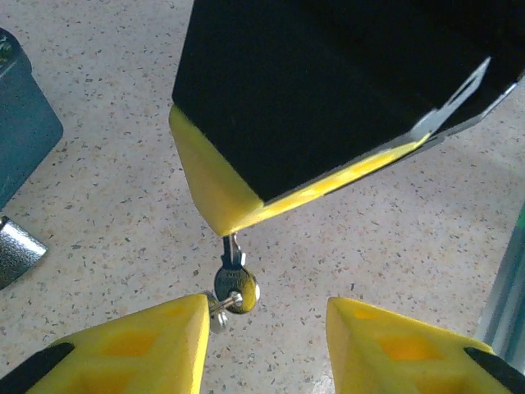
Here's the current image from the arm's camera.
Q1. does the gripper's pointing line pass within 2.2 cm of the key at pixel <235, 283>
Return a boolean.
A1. true

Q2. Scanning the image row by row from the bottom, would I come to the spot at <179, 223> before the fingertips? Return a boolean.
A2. False.

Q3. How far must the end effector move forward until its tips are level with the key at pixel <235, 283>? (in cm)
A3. 1.3 cm forward.

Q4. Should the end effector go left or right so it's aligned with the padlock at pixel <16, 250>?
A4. The answer is left.

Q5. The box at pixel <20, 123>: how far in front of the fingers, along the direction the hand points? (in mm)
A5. That'd be 102 mm.

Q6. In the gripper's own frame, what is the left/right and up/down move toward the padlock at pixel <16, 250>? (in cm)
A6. You'd move 13.5 cm left and 3.1 cm down.

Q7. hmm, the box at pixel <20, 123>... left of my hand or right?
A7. The answer is left.

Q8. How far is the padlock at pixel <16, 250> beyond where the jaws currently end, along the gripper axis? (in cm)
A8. Around 6.9 cm to go.

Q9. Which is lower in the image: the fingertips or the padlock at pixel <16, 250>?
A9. The fingertips are lower in the image.

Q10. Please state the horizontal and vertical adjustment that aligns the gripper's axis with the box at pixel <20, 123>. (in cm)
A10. Shift 13.5 cm left and 3.0 cm up.

